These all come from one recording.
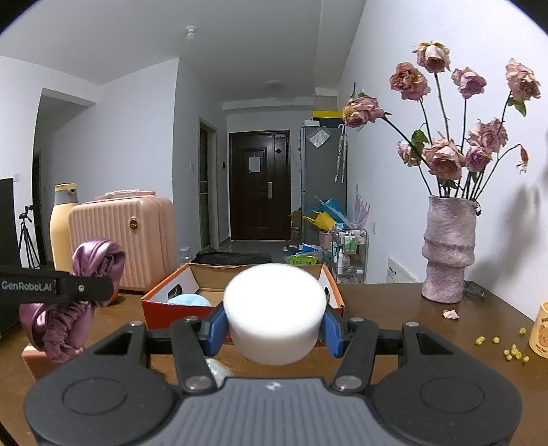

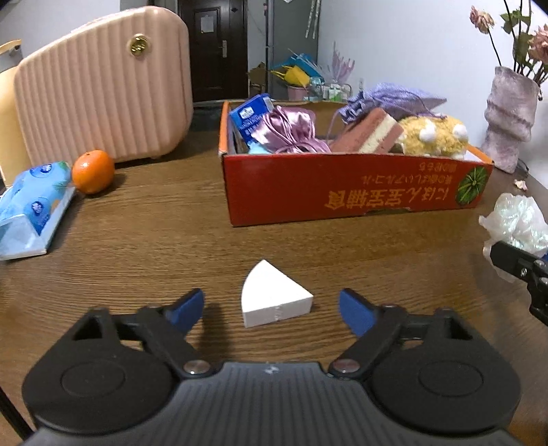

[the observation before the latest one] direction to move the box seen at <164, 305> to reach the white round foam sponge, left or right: right
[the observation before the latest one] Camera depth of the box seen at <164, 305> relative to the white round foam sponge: farther.
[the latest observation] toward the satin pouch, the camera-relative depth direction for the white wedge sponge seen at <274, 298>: farther
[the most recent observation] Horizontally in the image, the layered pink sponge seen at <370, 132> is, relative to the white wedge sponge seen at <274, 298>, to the right.
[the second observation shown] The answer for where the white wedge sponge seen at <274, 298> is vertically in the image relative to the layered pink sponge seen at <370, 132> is down.
